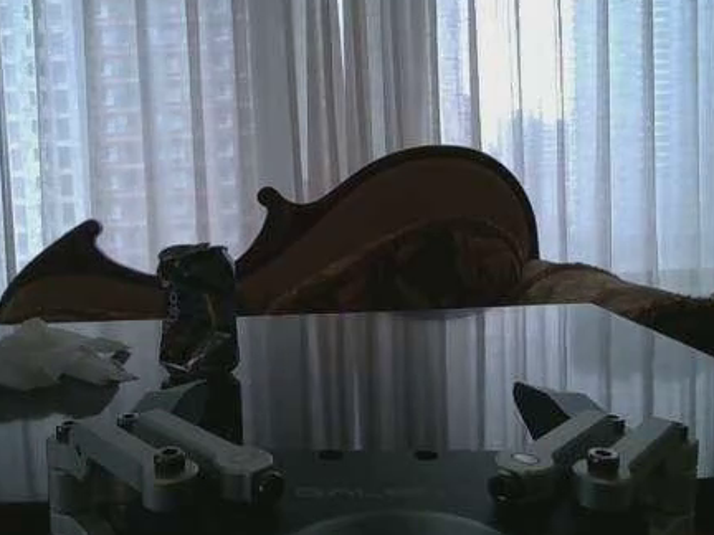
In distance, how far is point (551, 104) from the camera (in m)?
2.528

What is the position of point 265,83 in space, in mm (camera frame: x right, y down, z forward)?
(-354, -715, 2461)

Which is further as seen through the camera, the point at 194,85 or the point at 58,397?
the point at 194,85

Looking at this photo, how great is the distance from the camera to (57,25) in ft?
7.850

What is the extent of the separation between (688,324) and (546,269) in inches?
22.68

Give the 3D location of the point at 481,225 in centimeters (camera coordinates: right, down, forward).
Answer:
(32.8, -11.3, 171.2)

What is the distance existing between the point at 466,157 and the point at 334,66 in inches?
32.56

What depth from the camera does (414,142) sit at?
2515 millimetres

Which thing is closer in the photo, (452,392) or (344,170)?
(452,392)

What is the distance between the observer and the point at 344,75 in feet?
8.142

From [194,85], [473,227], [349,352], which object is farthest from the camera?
[194,85]

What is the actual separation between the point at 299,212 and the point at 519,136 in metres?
1.068

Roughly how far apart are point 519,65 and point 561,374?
7.400 ft

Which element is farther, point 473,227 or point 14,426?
point 473,227

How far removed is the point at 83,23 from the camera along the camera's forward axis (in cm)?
239.8

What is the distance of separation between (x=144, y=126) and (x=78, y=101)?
0.892 ft

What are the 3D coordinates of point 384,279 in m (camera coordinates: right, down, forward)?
(0.071, 0.030, 1.691)

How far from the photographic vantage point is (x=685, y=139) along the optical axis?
2.551 m

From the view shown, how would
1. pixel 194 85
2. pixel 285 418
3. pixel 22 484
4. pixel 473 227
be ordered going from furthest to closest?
pixel 194 85 → pixel 473 227 → pixel 285 418 → pixel 22 484

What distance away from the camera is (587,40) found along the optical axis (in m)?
2.503

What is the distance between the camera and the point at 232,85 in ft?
8.051

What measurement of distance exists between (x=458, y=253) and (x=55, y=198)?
5.424 feet

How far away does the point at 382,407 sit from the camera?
42.6cm
